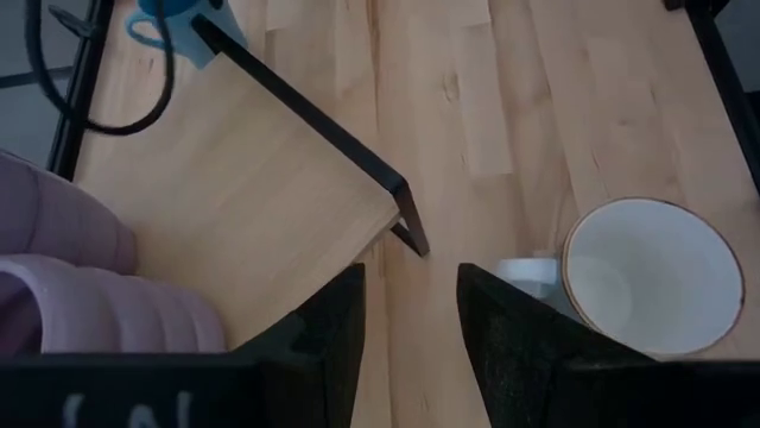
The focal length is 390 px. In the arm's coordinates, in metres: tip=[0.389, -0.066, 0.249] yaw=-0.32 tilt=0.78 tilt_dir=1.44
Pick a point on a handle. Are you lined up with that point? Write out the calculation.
Handle: pixel (531, 274)
Spot straight below the gripper: (446, 353)
Offset right in the picture ≈ 0.061 m
Offset up in the picture ≈ 0.041 m
Picture right, in the arm's axes = (cos(yaw), sin(yaw)) = (cos(-0.32), sin(-0.32)) = (0.949, -0.315)
Picture up, in the arm's axes = (-sin(yaw), cos(yaw)) = (0.315, 0.949)
Move = offset right × picture right + offset up × picture up = 0.061 × (0.949, -0.315) + 0.041 × (0.315, 0.949) = (0.071, 0.020) m
New position = tip + move = (0.389, -0.066) + (0.071, 0.020) = (0.460, -0.046) m
Length of the move = √(0.071² + 0.020²) = 0.074 m
Lined up (within 0.02 m)? 0.074 ≥ 0.02, so no
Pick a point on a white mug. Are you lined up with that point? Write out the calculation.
White mug: pixel (660, 263)
Spot straight below the gripper: (446, 353)
Offset right in the picture ≈ 0.139 m
Offset up in the picture ≈ 0.043 m
Picture right, in the arm's axes = (cos(yaw), sin(yaw)) = (cos(-0.32), sin(-0.32)) = (0.949, -0.315)
Picture up, in the arm's axes = (-sin(yaw), cos(yaw)) = (0.315, 0.949)
Move = offset right × picture right + offset up × picture up = 0.139 × (0.949, -0.315) + 0.043 × (0.315, 0.949) = (0.145, -0.003) m
New position = tip + move = (0.389, -0.066) + (0.145, -0.003) = (0.534, -0.069) m
Length of the move = √(0.145² + (-0.003)²) = 0.145 m
Lined up (within 0.02 m)? 0.145 ≥ 0.02, so no
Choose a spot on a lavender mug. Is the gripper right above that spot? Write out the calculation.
Lavender mug: pixel (75, 309)
Spot straight below the gripper: (446, 353)
Offset right in the picture ≈ -0.127 m
Offset up in the picture ≈ -0.001 m
Picture right, in the arm's axes = (cos(yaw), sin(yaw)) = (cos(-0.32), sin(-0.32)) = (0.949, -0.315)
Picture up, in the arm's axes = (-sin(yaw), cos(yaw)) = (0.315, 0.949)
Move = offset right × picture right + offset up × picture up = -0.127 × (0.949, -0.315) + (-0.001) × (0.315, 0.949) = (-0.121, 0.039) m
New position = tip + move = (0.389, -0.066) + (-0.121, 0.039) = (0.268, -0.027) m
Length of the move = √((-0.121)² + 0.039²) = 0.127 m
Lined up (within 0.02 m)? 0.127 ≥ 0.02, so no
